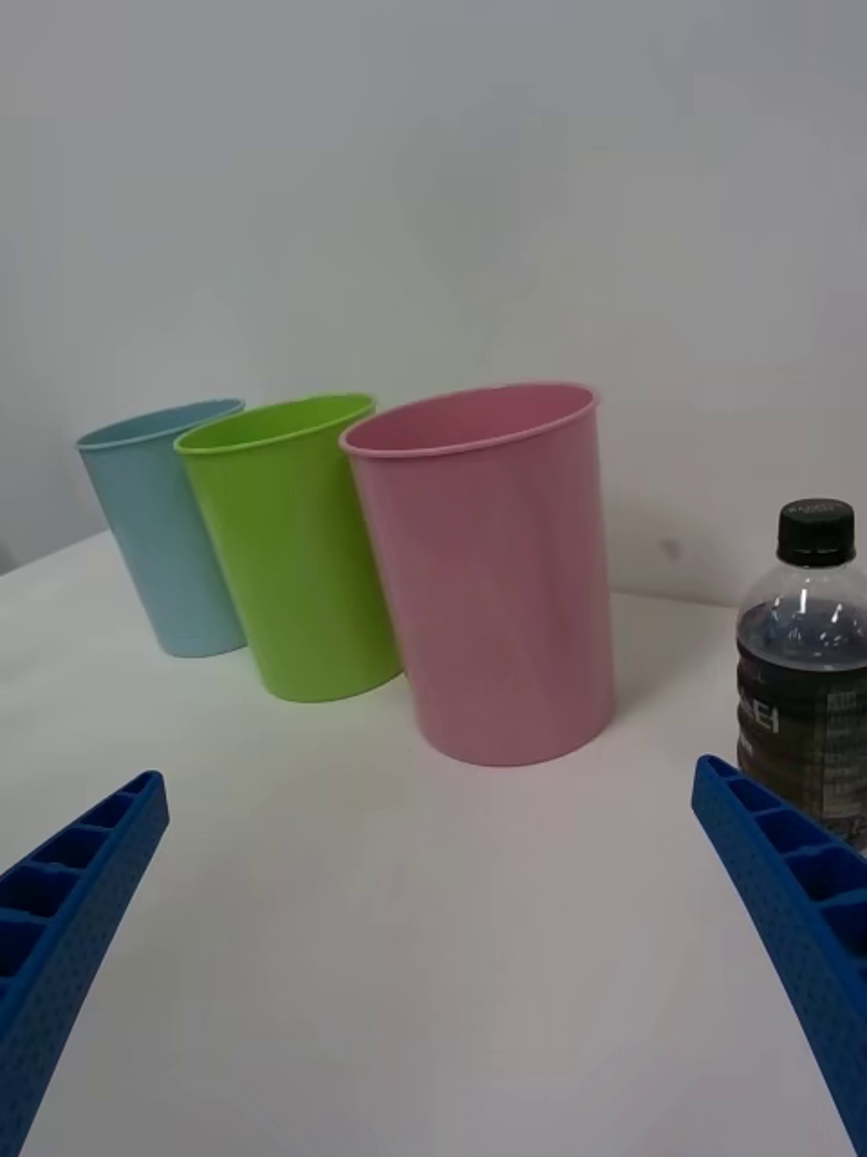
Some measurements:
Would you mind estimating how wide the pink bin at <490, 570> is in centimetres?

14.4 centimetres

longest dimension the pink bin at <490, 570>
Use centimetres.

26.7 centimetres

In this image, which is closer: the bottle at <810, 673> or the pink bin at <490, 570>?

The bottle

